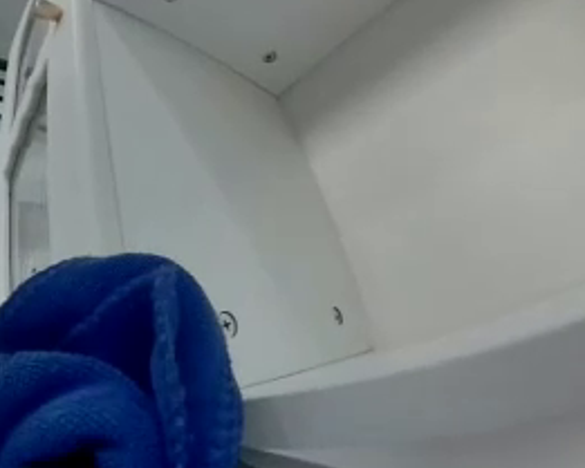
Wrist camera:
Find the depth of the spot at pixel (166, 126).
0.207 m

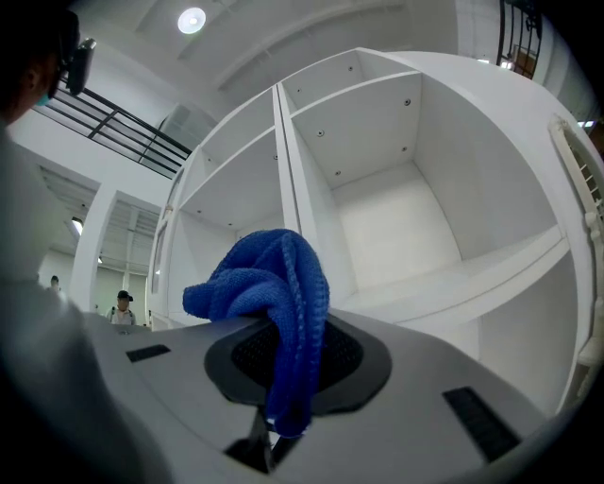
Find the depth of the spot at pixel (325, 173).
0.344 m

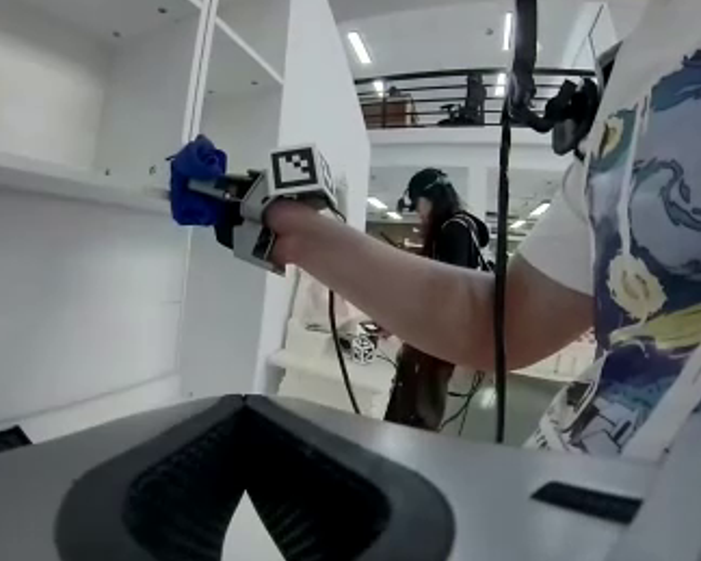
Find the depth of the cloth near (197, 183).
0.379 m

